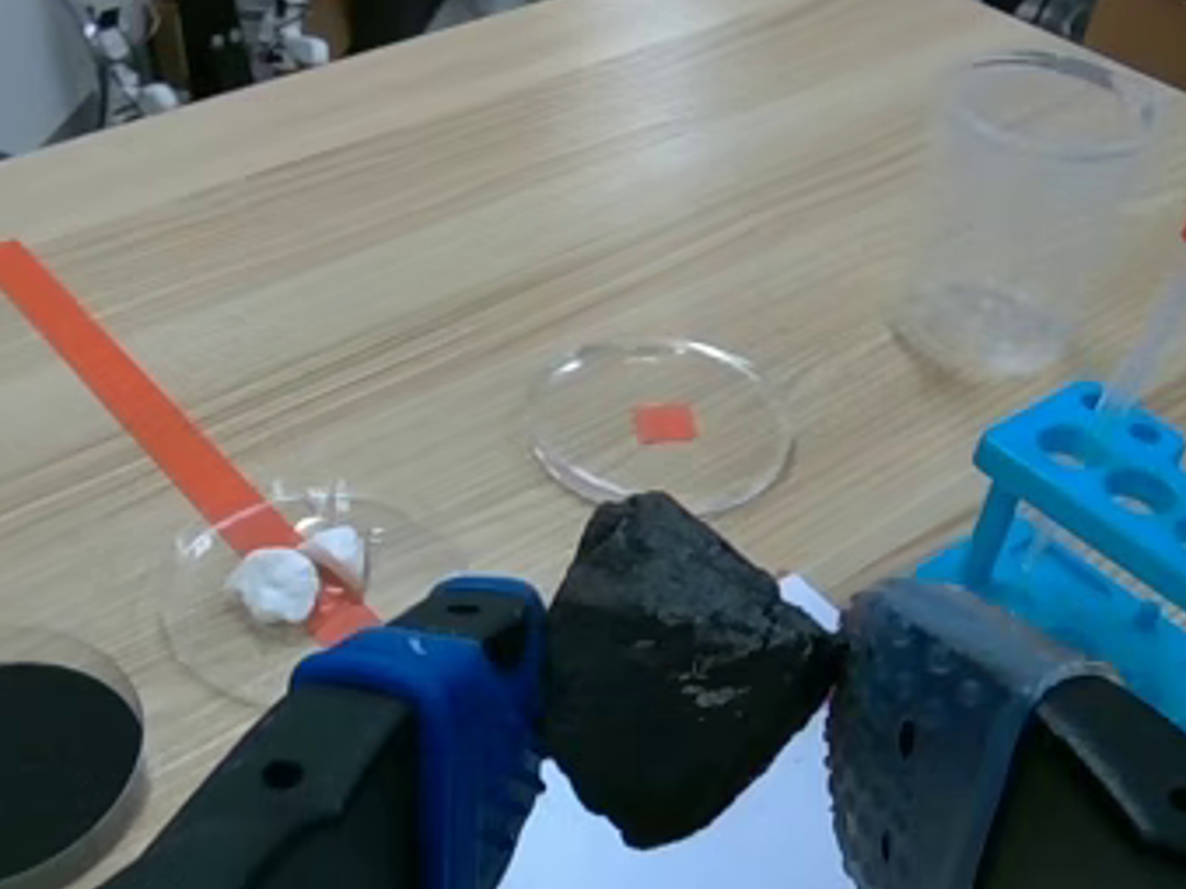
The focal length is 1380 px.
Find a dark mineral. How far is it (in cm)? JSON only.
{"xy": [683, 666], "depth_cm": 13.7}
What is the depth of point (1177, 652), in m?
0.396
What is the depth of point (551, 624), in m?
0.142
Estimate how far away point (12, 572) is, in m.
0.417
